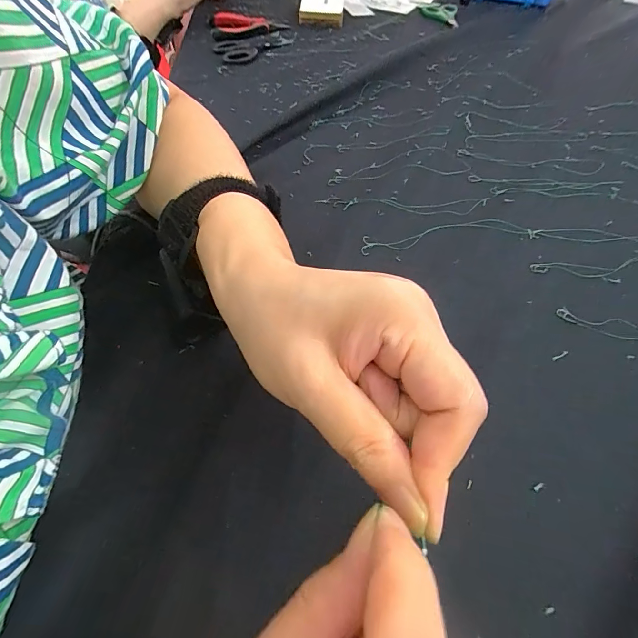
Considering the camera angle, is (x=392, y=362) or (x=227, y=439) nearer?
(x=392, y=362)

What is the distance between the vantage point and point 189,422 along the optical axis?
250 mm

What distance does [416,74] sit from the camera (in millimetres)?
465

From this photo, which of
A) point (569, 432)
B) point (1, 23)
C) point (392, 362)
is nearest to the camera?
point (392, 362)

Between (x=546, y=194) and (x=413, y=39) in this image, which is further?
(x=413, y=39)

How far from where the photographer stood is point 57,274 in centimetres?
19.9

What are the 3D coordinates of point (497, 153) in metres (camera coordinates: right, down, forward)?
(0.196, -0.181, 0.372)

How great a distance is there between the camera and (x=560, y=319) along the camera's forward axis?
0.869 feet

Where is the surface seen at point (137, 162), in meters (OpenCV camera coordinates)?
(-0.117, -0.102, 0.235)

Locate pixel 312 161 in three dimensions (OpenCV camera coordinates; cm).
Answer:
(-0.6, -16.5, 36.7)

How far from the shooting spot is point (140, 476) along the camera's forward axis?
0.770ft

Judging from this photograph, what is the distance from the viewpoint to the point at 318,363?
134 mm

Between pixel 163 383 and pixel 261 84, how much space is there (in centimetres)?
39.4

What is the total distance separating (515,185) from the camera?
34.5cm

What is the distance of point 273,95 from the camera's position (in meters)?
0.436

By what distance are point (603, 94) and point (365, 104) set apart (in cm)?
31.5

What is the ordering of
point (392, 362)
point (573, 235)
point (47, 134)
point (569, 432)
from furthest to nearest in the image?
point (573, 235), point (569, 432), point (47, 134), point (392, 362)

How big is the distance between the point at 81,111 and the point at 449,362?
233 mm

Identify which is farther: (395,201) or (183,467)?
(395,201)

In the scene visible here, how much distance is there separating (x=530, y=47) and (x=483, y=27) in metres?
0.119

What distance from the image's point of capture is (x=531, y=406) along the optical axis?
9.15 inches

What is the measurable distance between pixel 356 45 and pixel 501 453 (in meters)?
0.571

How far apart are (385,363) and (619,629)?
17.8 cm
